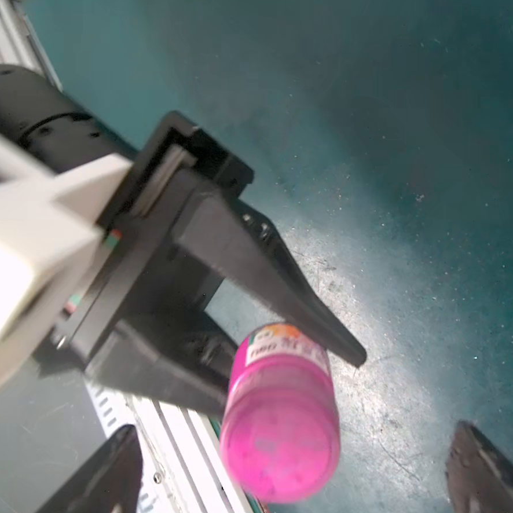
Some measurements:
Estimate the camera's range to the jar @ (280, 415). 106mm
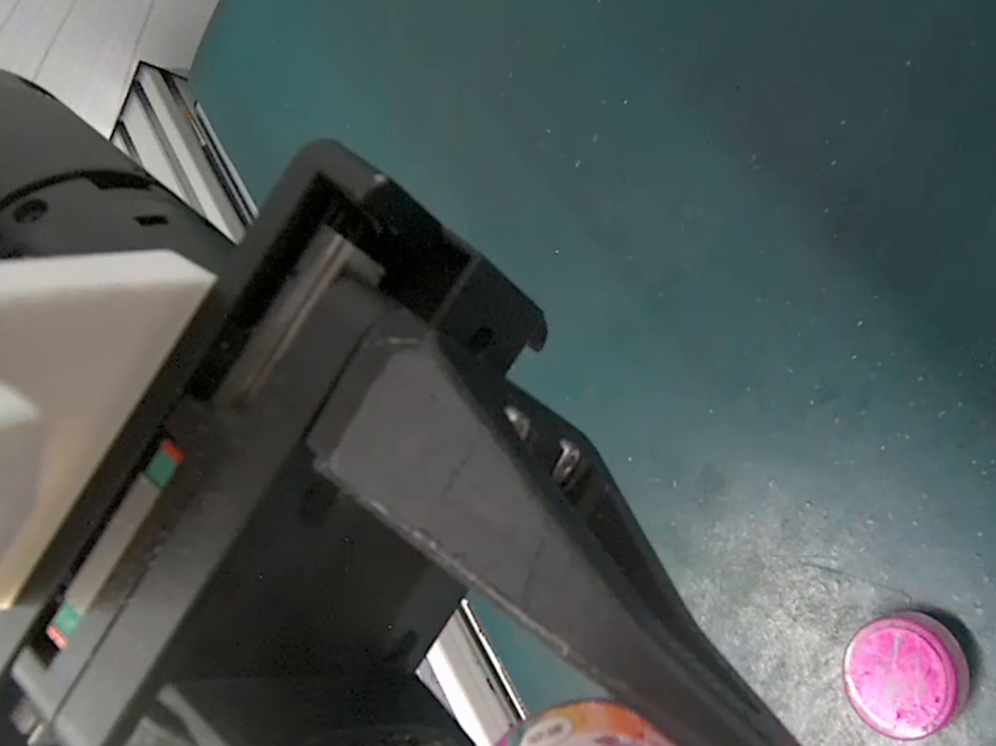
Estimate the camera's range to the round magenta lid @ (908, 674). 257mm
